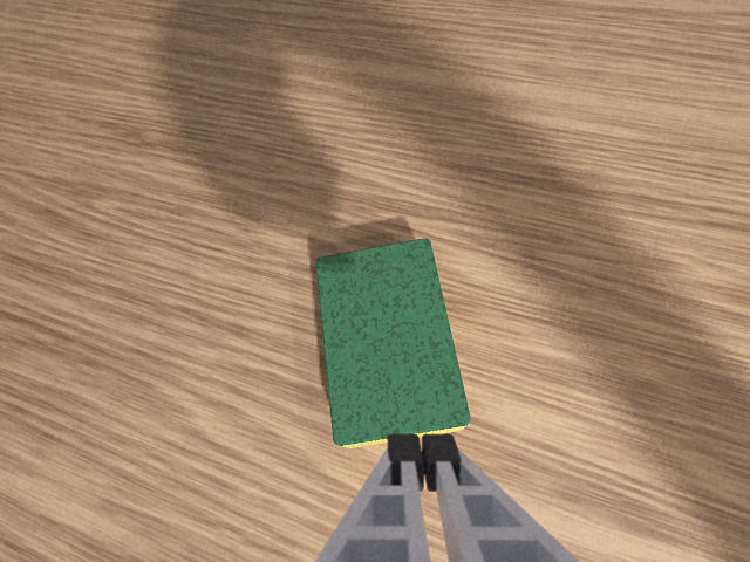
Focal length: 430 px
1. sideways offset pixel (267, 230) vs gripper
Left 9.7 cm.
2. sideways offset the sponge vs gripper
Left 0.7 cm.
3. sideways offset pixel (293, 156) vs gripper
Left 8.3 cm.
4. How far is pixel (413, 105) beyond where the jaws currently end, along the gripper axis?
26.3 cm.
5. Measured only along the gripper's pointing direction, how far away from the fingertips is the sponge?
12.2 cm.
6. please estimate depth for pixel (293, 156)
35.0 cm.
